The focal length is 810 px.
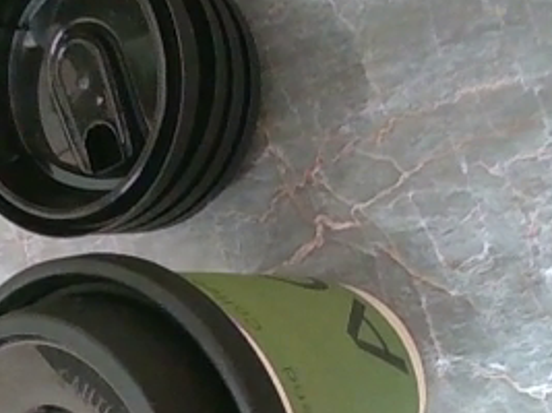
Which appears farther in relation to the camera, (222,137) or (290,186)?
(290,186)

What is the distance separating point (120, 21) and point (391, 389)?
126 millimetres

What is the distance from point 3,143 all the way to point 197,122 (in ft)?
0.227

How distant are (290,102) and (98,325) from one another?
132 millimetres

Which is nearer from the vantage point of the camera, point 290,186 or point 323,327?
point 323,327

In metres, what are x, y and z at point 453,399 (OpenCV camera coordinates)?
(0.049, 0.054, 0.233)

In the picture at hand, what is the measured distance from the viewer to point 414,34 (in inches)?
9.36

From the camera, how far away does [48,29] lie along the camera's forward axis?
0.805 ft

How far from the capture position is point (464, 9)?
231mm

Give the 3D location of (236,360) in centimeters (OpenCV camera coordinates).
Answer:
(-0.7, 2.7, 14.0)

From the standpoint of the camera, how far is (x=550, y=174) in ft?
0.723

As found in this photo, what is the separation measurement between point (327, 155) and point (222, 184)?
3.3cm

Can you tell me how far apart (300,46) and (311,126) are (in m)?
0.025

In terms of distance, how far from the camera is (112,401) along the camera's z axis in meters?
0.137

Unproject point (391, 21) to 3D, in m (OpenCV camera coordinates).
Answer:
(0.032, -0.053, 0.241)

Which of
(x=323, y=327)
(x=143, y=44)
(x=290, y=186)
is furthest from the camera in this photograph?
(x=290, y=186)

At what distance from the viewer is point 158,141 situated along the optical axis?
0.212 m

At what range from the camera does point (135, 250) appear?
11.32 inches

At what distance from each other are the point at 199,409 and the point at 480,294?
11.6 centimetres

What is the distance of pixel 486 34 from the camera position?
22.8cm

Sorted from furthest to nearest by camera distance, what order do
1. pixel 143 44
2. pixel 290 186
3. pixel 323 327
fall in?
pixel 290 186 → pixel 143 44 → pixel 323 327

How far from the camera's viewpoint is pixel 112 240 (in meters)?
0.293
